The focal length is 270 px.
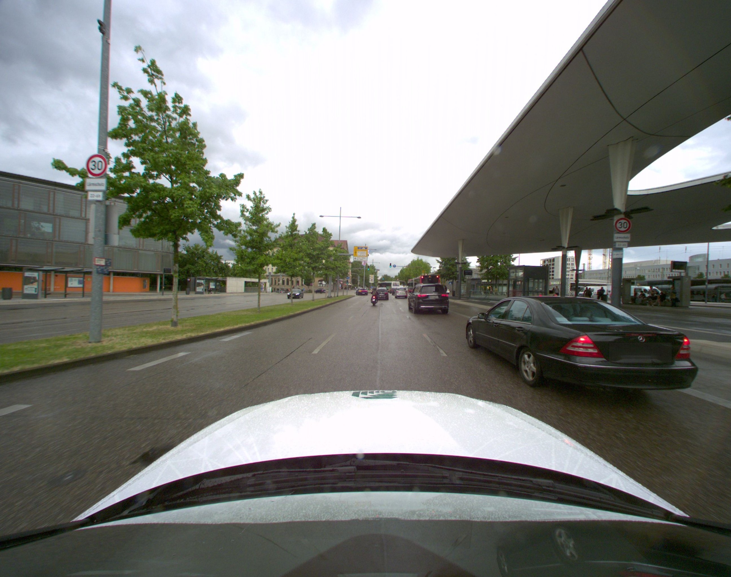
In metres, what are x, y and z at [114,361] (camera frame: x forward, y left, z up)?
(5.86, 5.48, -1.57)

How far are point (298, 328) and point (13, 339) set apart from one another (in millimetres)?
8258

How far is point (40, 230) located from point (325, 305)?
39152mm

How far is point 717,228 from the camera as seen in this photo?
82.3ft

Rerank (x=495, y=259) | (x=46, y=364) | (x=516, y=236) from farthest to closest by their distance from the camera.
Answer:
1. (x=495, y=259)
2. (x=516, y=236)
3. (x=46, y=364)

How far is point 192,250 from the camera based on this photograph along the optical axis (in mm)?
55332

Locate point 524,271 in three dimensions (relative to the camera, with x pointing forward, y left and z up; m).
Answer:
(21.62, -12.19, 1.18)

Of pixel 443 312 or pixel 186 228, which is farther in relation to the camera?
pixel 443 312

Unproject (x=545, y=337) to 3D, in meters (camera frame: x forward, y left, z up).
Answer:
(3.99, -2.55, -0.73)

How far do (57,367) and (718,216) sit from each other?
114ft

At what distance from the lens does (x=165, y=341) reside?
7.38 meters

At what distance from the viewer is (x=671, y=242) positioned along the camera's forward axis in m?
29.5

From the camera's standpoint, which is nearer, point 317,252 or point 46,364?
point 46,364

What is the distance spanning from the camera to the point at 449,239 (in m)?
33.2

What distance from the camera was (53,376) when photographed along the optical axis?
16.0ft

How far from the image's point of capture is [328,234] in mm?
33037

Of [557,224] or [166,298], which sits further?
[166,298]

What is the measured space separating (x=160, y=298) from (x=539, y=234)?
42931 mm

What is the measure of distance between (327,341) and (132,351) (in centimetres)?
456

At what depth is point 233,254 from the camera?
1429 cm

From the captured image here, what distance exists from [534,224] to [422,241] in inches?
614

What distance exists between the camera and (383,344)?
7.37 m

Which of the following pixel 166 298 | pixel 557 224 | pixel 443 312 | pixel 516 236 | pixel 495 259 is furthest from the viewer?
pixel 495 259
